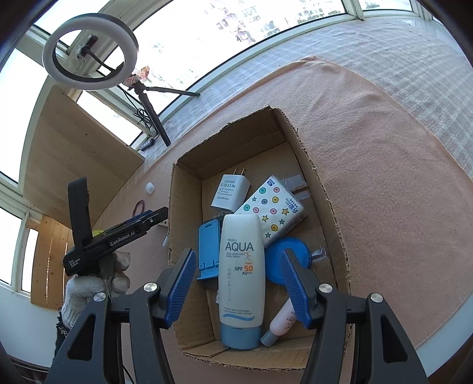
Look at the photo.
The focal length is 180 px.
What's the actual width across the white charger @ column 230, row 195? -> 1.5 in
Could you estimate how far the cardboard box @ column 262, row 143 is from the camera? -> 9.5 in
Which of these two is further from the camera: the sunscreen tube @ column 242, row 280, the white charger @ column 230, row 195? -> the white charger
How far apart, point to point, are the white charger @ column 230, row 195 and the cardboard box @ column 262, row 143? -> 3.5 in
